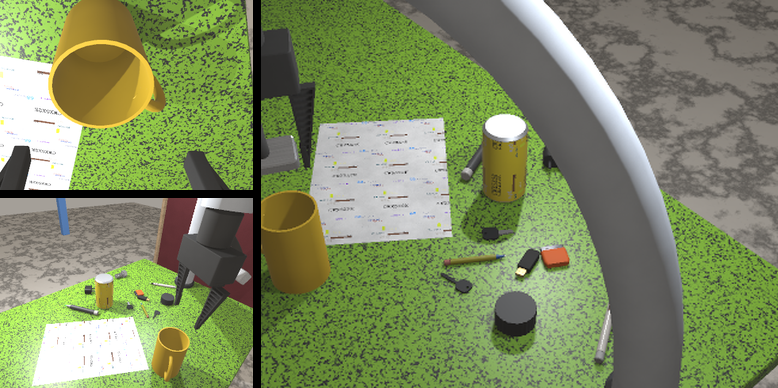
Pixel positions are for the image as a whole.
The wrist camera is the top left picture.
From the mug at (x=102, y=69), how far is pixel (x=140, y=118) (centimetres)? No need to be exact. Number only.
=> 11
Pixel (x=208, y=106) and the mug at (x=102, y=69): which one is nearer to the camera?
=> mug at (x=102, y=69)
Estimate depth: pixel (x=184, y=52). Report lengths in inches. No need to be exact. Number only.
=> 12
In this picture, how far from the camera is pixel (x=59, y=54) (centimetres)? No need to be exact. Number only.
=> 17
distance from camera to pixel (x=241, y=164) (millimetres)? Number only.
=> 426
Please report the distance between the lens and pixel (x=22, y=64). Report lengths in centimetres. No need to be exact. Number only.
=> 29
